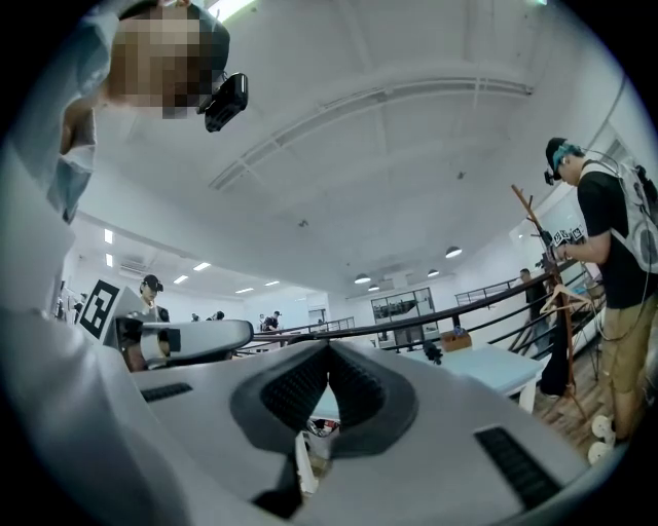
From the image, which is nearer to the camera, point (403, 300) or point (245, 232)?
point (245, 232)

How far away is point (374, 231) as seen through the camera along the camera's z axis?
479.4 centimetres

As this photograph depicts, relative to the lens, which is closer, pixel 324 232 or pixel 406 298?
pixel 324 232

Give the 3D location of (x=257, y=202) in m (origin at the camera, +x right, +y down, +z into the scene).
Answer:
(-1.601, -1.321, 3.047)

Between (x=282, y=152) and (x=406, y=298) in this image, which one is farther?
(x=406, y=298)

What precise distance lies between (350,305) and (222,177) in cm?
702.7

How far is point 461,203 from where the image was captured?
147.68 inches

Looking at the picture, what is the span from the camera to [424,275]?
7.252 m

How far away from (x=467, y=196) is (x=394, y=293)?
5357 millimetres

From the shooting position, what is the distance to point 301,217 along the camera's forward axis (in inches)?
148.04

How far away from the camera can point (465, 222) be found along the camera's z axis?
4.485 metres

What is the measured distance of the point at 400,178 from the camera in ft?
9.858

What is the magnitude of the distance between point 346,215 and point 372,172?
136.6cm

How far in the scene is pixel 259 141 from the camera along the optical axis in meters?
1.749

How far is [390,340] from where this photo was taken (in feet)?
25.448

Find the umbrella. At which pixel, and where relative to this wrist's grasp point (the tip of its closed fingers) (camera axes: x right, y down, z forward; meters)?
(432, 352), offset (0.682, 0.545, 0.739)

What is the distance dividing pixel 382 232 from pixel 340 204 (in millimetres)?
1974

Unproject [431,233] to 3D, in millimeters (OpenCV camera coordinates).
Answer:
(3702, -1116, 5121)

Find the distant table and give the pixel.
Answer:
[484, 368]
